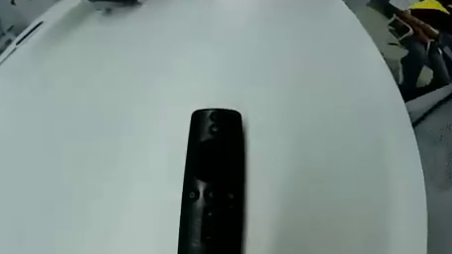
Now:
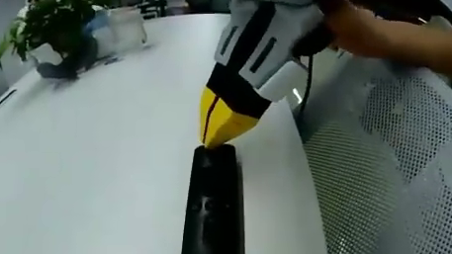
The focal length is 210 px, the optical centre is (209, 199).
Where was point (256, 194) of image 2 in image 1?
[386, 202]
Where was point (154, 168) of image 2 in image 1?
[302, 150]
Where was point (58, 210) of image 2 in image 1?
[171, 187]
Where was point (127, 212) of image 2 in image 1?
[279, 205]
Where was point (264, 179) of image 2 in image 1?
[391, 187]
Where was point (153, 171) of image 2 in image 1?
[301, 154]
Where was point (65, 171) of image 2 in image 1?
[168, 128]
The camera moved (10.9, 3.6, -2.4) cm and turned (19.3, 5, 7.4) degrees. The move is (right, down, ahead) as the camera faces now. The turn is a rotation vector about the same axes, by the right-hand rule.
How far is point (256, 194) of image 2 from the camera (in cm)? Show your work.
Same point in image 1: (386, 202)
Lens distortion: too large to triangulate
Depth ≈ 17.1 cm
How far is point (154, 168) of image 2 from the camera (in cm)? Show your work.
Same point in image 1: (302, 150)
Lens distortion: too large to triangulate
Depth ≈ 19.0 cm
